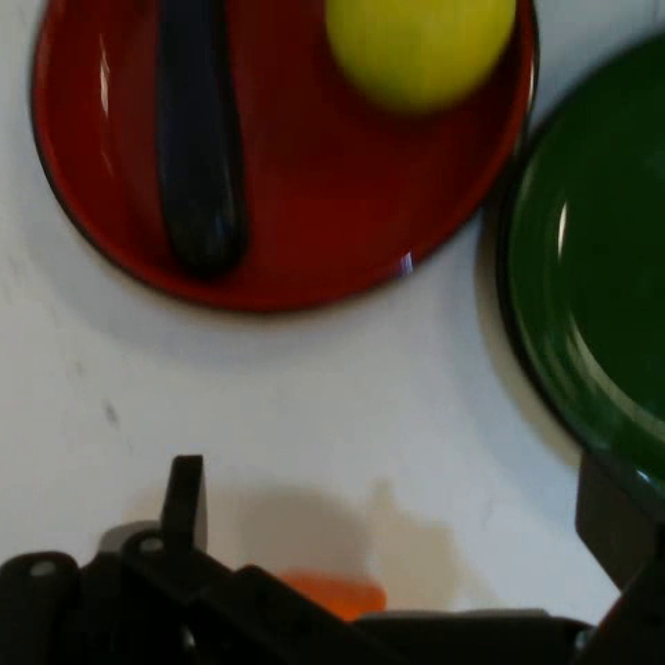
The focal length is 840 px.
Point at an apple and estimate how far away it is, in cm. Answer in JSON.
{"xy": [416, 56], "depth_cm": 36.6}
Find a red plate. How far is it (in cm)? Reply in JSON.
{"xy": [358, 190], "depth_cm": 41.4}
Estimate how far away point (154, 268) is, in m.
0.40
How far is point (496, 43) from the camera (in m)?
0.37
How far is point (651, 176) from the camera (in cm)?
38.0
